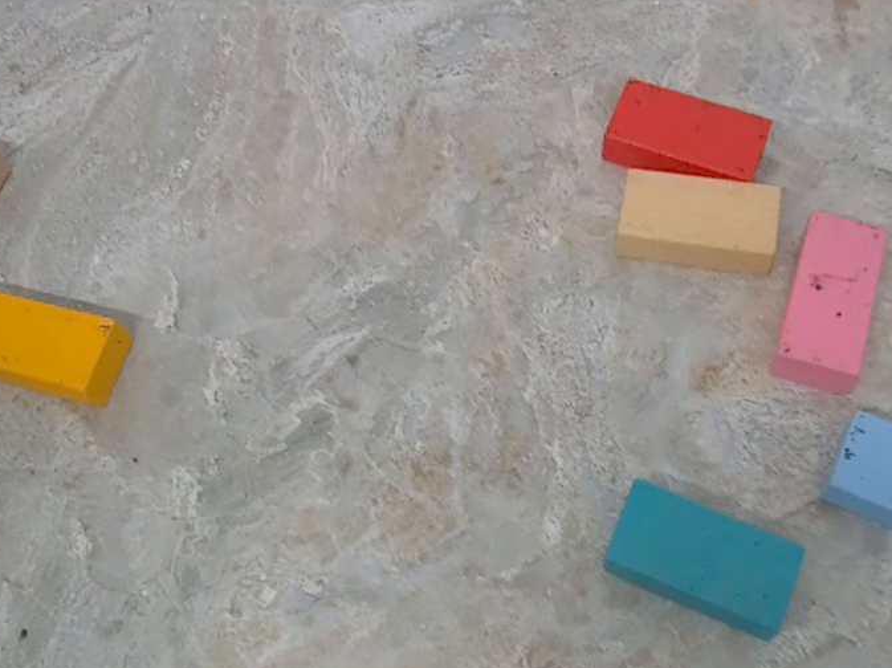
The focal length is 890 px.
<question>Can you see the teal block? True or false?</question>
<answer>true</answer>
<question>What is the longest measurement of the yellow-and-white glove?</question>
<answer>not found</answer>
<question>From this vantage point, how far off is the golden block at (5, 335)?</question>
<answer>0.337 m</answer>
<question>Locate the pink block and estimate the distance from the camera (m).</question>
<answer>(830, 302), 0.325 m</answer>
